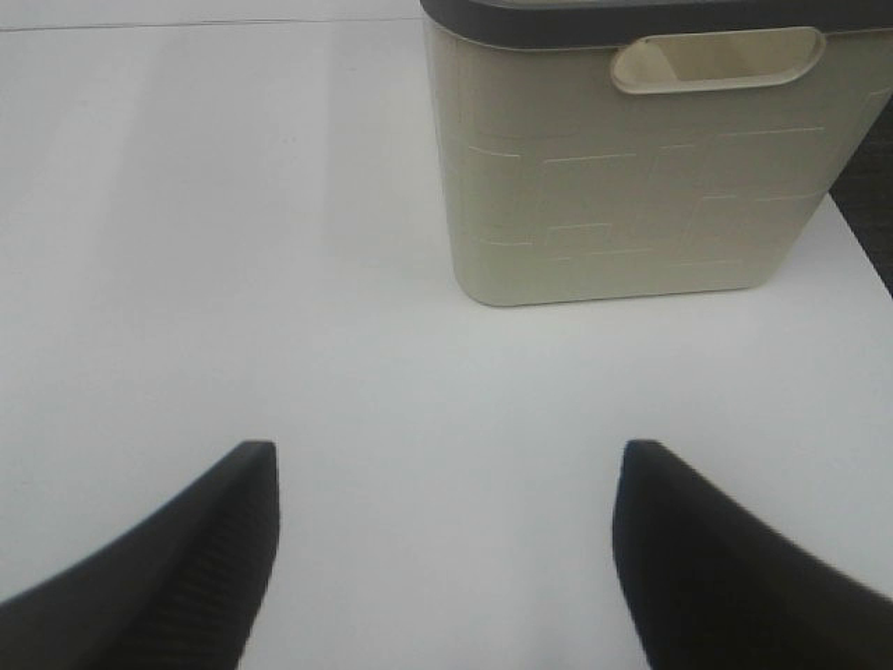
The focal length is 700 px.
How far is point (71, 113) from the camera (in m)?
0.60
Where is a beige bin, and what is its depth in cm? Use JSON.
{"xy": [639, 147], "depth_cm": 34.0}
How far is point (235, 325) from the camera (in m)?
0.45
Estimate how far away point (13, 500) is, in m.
0.37
